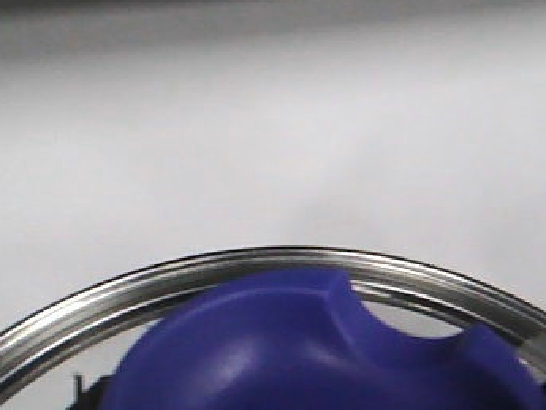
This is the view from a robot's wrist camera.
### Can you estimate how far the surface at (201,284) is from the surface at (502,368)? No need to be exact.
The distance separating the surface at (502,368) and the surface at (201,284) is roughly 10 cm.

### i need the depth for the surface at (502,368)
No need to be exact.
The surface at (502,368) appears at a camera distance of 10 cm.

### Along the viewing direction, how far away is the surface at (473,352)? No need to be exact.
Along the camera's viewing axis, the surface at (473,352) is 10 cm out.

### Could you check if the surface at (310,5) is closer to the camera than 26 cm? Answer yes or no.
no

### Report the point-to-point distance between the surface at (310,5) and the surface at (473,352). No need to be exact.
From the surface at (310,5) to the surface at (473,352) it is 30 cm.

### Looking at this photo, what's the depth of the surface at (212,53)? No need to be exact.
The range from the camera to the surface at (212,53) is 36 cm.

